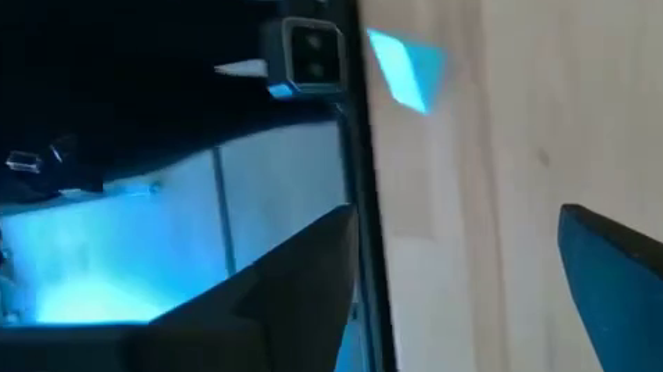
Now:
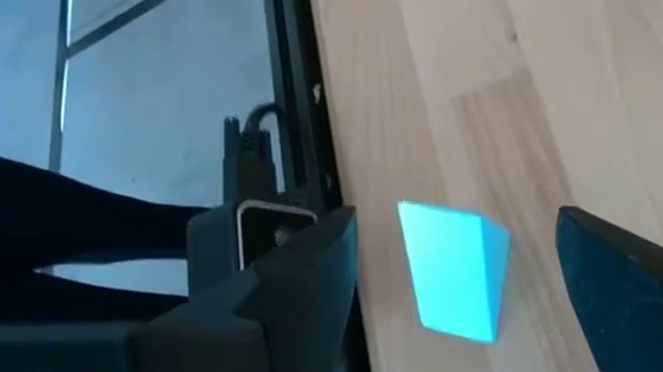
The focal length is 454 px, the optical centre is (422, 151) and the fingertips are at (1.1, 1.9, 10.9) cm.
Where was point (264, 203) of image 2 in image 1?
[306, 20]
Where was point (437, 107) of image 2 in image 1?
out of view
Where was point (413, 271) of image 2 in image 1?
[385, 74]
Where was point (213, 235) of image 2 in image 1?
[276, 40]
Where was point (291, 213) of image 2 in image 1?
[323, 29]
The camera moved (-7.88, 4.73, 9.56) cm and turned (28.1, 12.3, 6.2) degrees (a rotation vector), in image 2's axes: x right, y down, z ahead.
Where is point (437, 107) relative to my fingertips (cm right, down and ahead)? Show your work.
Match in image 1: out of view, so can't triangulate
Depth: about 20.1 cm
Right of the camera = (x - centre x) * depth / focal length = (437 - 422) * 20.1 / 454 = 0.7 cm
Down from the camera = (y - centre y) * depth / focal length = (107 - 151) * 20.1 / 454 = -1.9 cm
Offset = (right, down, depth) - fingertips = (0.7, -1.9, 20.1) - (1.1, 1.9, 10.9) = (-0.4, -3.8, 9.2) cm
Between the fingers? no
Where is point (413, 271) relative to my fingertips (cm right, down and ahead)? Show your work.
Match in image 1: (385, 74)
Lens distortion: small
Without the rotation = (385, 74) rotated by (-28.1, -12.3, -6.2) degrees = (282, 316)
Disparity in x = 282 - 413 = -131 px
Pixels from centre = 282 - 422 = -140 px
Depth = (focal length * move right - pixels from centre * move ahead) / disparity = (454 * (-7.88) - (-140) * 9.56) / (-131) = (-3577.52 - (-1338.4)) / (-131) = -2239.12 / (-131) = 17.1 cm
Right of the camera = (x - centre x) * depth / focal length = (413 - 422) * 17.1 / 454 = -0.3 cm
Down from the camera = (y - centre y) * depth / focal length = (271 - 151) * 17.1 / 454 = 4.5 cm
Offset = (right, down, depth) - fingertips = (-0.3, 4.5, 17.1) - (1.1, 1.9, 10.9) = (-1.4, 2.6, 6.2) cm
Between the fingers? no
